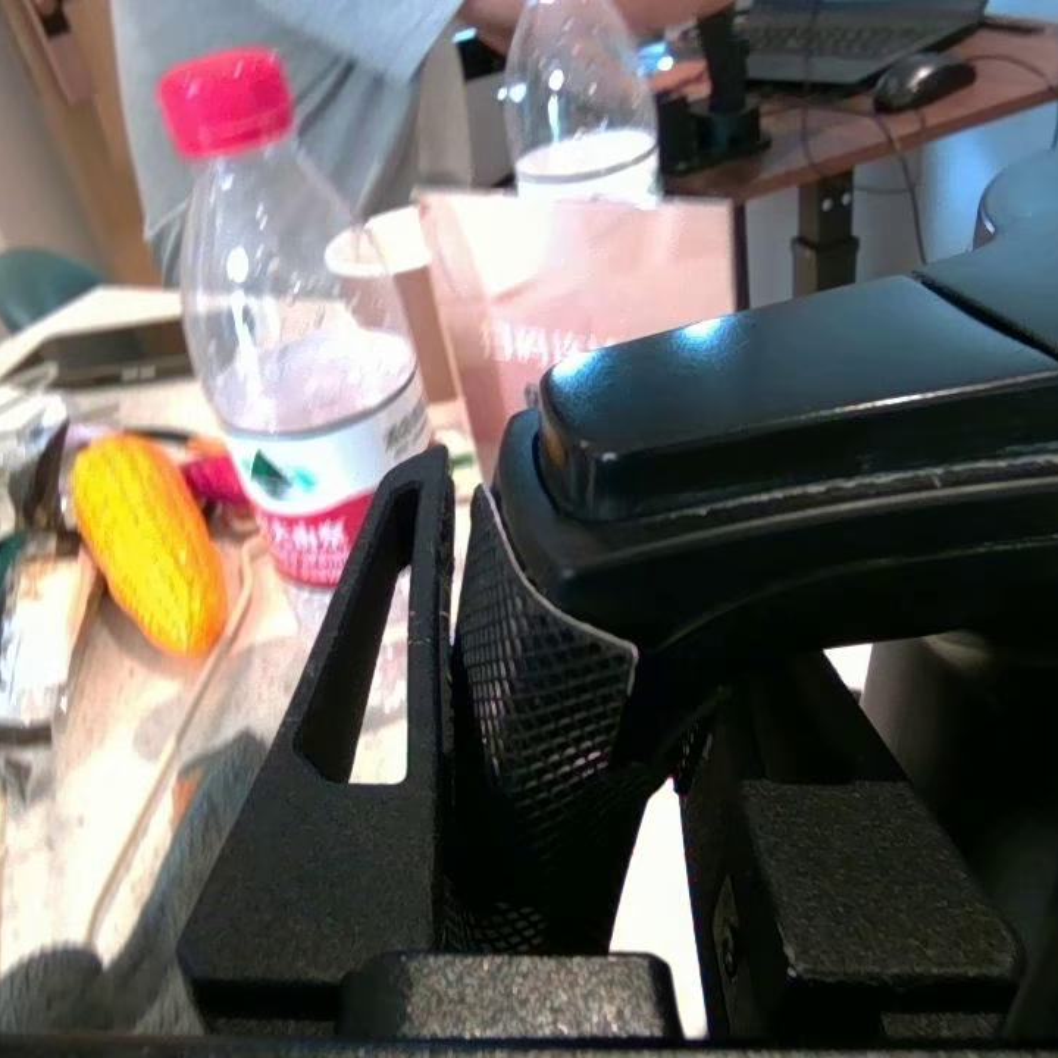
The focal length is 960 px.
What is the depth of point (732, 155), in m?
0.935
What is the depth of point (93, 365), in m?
0.662
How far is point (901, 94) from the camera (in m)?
0.921
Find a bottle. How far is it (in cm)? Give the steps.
Pixel: (581, 105)
Opposite edges: (504, 101), (654, 101)
Apparent size = 654 - 504 = 150 px
True size: about 6.4 cm
Distance from the camera = focal length * true size / apparent size = 960 * 6.4 / 150 = 41.0 cm
